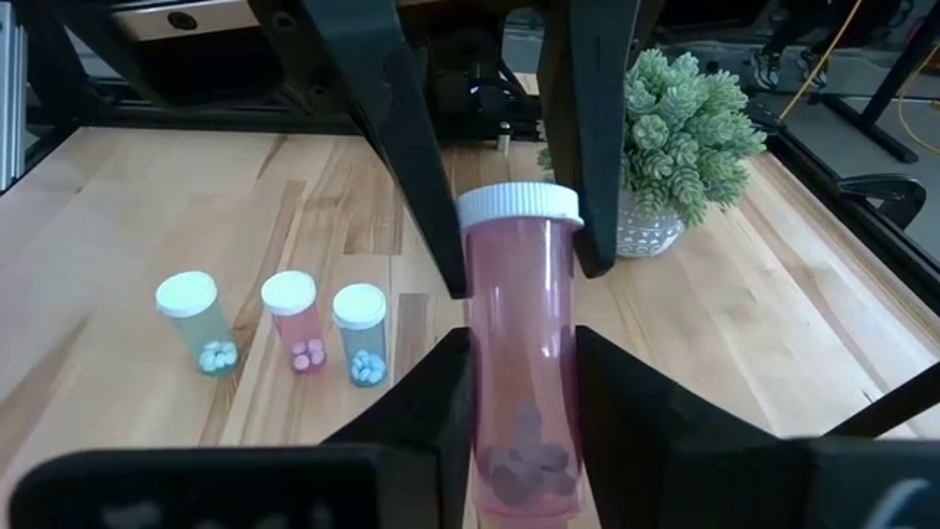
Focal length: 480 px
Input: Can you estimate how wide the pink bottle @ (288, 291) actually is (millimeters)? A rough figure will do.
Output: 22
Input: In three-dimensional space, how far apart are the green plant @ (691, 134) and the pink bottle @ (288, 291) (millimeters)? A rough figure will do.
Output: 259
